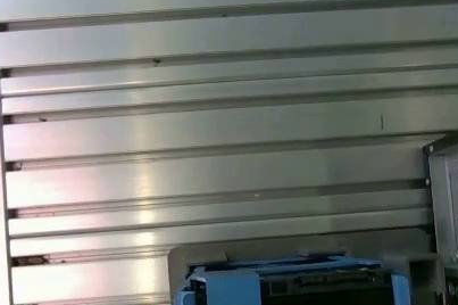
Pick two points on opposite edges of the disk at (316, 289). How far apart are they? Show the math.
True size ≈ 11.2 cm
Edges: (176, 301), (409, 282)
Apparent size = √((409 - 176)² + (301 - 282)²) = 234 px
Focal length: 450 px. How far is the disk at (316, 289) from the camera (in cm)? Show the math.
Depth = focal length × true size / apparent size = 450 × 11.2 / 234 = 21.5 cm
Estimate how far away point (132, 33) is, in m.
0.39
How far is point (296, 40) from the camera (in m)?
0.39
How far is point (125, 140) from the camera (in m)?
0.38
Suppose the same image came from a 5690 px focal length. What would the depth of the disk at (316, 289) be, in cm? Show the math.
Depth = focal length × true size / apparent size = 5690 × 11.2 / 234 = 272.3 cm
